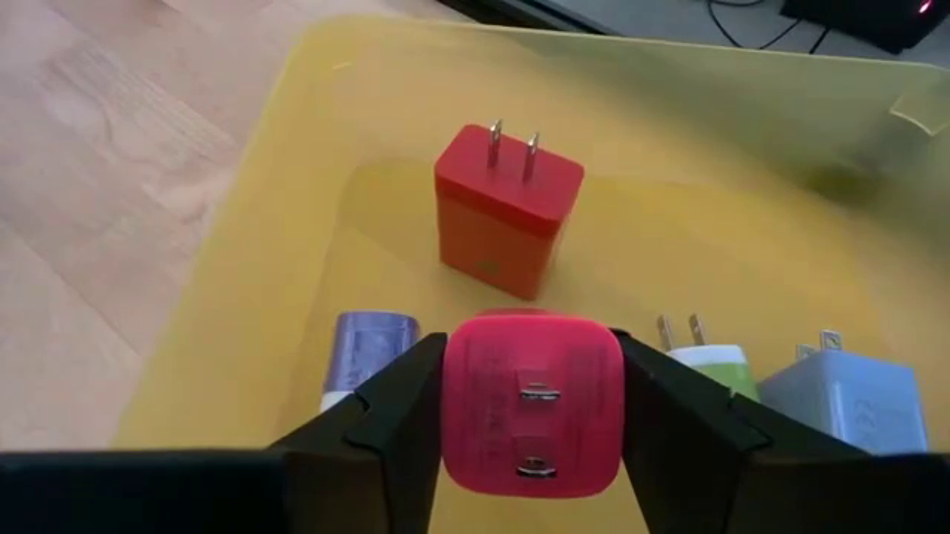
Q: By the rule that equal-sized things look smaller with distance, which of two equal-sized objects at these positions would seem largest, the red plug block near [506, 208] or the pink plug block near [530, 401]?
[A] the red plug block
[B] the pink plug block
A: [B] the pink plug block
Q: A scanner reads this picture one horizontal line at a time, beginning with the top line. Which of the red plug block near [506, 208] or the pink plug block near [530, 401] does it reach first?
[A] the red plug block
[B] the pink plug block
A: [A] the red plug block
